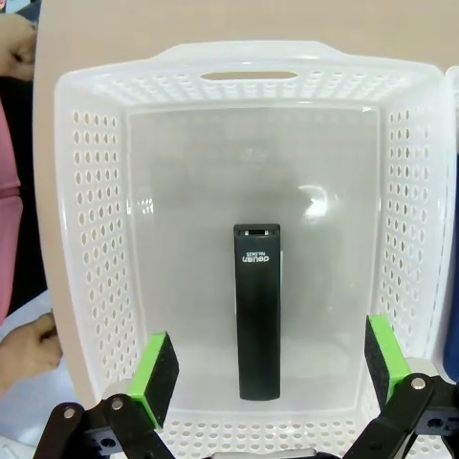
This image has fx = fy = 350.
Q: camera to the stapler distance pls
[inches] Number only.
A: 8.4
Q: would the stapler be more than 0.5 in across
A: Yes.
